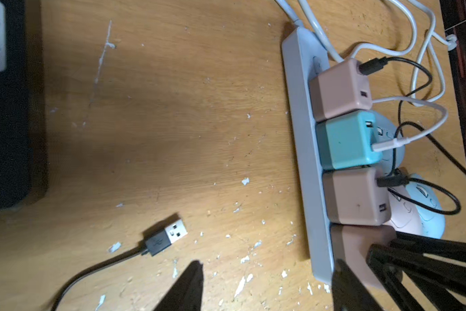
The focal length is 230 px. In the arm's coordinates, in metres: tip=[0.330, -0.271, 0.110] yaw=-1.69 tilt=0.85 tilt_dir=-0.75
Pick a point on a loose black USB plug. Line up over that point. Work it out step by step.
Loose black USB plug: at (165, 236)
Spot straight below the gripper: (192, 233)
Offset right in the picture ~ -0.020 m
Offset up in the picture ~ 0.001 m
Picture right, in the arm's axes = (cos(yaw), sin(yaw)) = (cos(-1.69), sin(-1.69)) = (-0.119, -0.993)
Picture up, in the arm's axes = (-sin(yaw), cos(yaw)) = (0.993, -0.119)
Move = offset right * picture right + offset up * picture up = -0.020 * (-0.119, -0.993) + 0.001 * (0.993, -0.119) = (0.003, 0.020) m
Goal = tip + move = (0.330, -0.271) + (0.003, 0.020) = (0.333, -0.251) m
Length of the move = sqrt(0.003**2 + 0.020**2) = 0.02022 m
Lined up before the move (within 0.02 m)? 0.02022 >= 0.02, so no
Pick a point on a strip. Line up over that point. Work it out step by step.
Strip: at (302, 147)
Spot straight below the gripper: (192, 233)
Offset right in the picture ~ 0.094 m
Offset up in the picture ~ 0.067 m
Picture right, in the arm's axes = (cos(yaw), sin(yaw)) = (cos(-1.69), sin(-1.69)) = (-0.119, -0.993)
Picture up, in the arm's axes = (-sin(yaw), cos(yaw)) = (0.993, -0.119)
Move = offset right * picture right + offset up * picture up = 0.094 * (-0.119, -0.993) + 0.067 * (0.993, -0.119) = (0.055, -0.101) m
Goal = tip + move = (0.330, -0.271) + (0.055, -0.101) = (0.385, -0.372) m
Length of the move = sqrt(0.055**2 + (-0.101)**2) = 0.115 m
Lined up before the move (within 0.02 m)? 0.115 >= 0.02, so no
